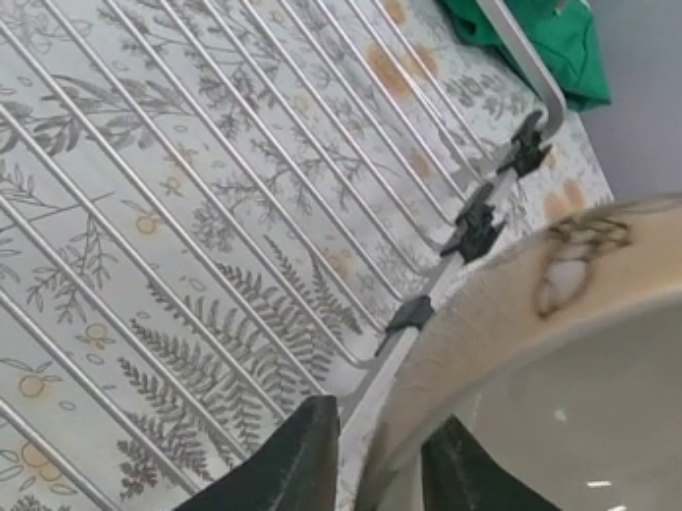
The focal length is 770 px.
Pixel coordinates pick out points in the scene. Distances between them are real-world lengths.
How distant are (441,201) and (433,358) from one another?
37.6cm

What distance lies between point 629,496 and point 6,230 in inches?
9.30

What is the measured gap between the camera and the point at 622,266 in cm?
10.7

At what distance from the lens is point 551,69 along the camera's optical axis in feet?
1.983

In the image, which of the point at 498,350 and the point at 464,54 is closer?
the point at 498,350

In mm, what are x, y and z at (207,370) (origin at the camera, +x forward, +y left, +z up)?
(328, 56, -49)

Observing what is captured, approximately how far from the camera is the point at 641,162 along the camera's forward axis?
0.688m

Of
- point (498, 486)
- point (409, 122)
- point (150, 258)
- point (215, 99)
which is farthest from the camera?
point (409, 122)

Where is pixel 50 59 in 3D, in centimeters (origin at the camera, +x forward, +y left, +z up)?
(33.6, 12.1, 8.1)

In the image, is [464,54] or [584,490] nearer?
[584,490]

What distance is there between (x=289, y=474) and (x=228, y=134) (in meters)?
0.305

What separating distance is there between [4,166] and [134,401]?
102 mm

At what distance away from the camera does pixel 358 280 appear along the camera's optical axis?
1.353 feet

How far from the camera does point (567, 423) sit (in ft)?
0.552

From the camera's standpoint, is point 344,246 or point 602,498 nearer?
point 602,498

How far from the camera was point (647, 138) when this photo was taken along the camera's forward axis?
682 millimetres

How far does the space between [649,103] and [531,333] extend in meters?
0.640

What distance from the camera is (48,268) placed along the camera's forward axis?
29.9cm

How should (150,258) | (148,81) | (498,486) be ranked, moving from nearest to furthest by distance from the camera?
1. (498,486)
2. (150,258)
3. (148,81)

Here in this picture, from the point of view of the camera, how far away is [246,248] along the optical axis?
36.9cm

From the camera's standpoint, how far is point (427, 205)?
1.569ft

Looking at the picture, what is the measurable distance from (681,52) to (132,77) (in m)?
0.490

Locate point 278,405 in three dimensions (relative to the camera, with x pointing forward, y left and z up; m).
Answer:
(0.344, 0.028, -0.068)
